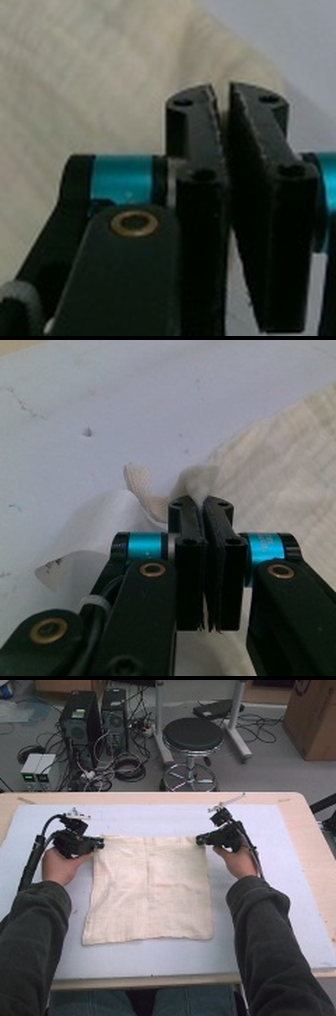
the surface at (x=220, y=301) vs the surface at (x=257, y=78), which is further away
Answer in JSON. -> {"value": "surface at (x=257, y=78)"}
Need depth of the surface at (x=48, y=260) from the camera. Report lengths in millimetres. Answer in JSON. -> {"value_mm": 76}
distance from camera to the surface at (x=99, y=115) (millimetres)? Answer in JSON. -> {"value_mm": 149}
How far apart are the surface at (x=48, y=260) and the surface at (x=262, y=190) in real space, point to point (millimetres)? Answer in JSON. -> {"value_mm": 32}
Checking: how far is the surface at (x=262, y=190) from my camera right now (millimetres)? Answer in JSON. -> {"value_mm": 83}
